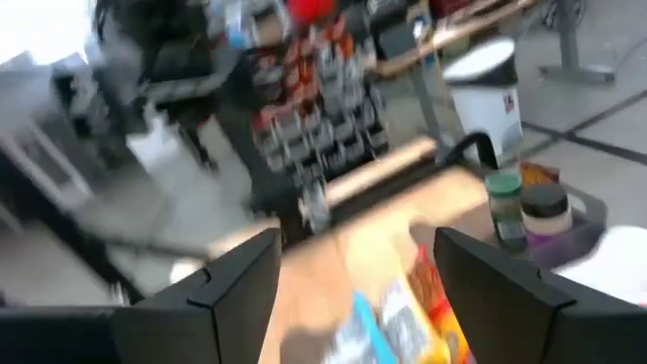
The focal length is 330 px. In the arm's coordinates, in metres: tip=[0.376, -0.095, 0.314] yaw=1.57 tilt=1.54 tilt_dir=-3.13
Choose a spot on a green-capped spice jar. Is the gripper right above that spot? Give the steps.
Green-capped spice jar: at (501, 181)
Where the gripper would land: below the image
Offset right in the image ≈ 0.152 m
Offset up in the image ≈ 0.289 m
Image right, in the arm's axes = (cos(yaw), sin(yaw)) = (cos(1.57), sin(1.57)) = (0.001, 1.000)
Image up, in the arm's axes = (-sin(yaw), cos(yaw)) = (-1.000, 0.001)
Move = offset right × image right + offset up × image up = 0.152 × (0.001, 1.000) + 0.289 × (-1.000, 0.001) = (-0.289, 0.152) m
New position = tip + move = (0.376, -0.095) + (-0.289, 0.152) = (0.087, 0.057) m
Distance to move = √((-0.289)² + 0.152²) = 0.327 m
Lined up (within 0.02 m)? 0.327 ≥ 0.02, so no
